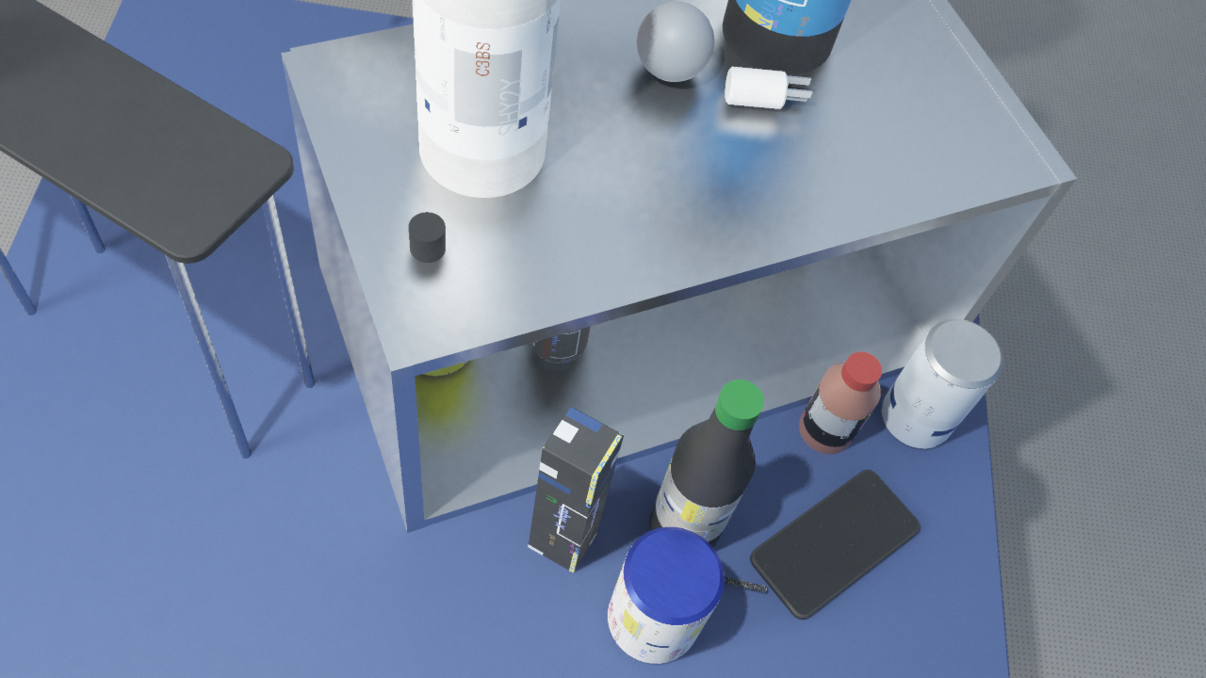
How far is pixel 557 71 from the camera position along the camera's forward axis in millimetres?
851

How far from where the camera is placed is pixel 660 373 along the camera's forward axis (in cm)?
102.5

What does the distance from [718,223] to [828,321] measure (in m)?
0.314

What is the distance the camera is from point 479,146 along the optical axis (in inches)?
29.05

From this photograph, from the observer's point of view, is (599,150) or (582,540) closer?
(599,150)

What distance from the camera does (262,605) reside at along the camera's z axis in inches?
35.27

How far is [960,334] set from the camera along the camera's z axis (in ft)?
3.116

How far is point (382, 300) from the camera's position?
2.404 ft

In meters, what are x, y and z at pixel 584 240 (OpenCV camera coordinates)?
(-0.012, -0.066, 0.774)

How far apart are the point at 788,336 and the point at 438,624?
0.407 m

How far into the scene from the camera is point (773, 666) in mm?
915

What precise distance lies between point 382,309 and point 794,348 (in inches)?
17.81

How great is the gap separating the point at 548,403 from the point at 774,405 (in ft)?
0.659

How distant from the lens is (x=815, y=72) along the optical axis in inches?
34.60

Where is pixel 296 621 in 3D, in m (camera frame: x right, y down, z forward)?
(-0.238, 0.220, 0.892)

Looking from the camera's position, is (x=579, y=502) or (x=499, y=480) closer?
(x=579, y=502)

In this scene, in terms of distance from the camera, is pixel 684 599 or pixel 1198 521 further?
pixel 1198 521
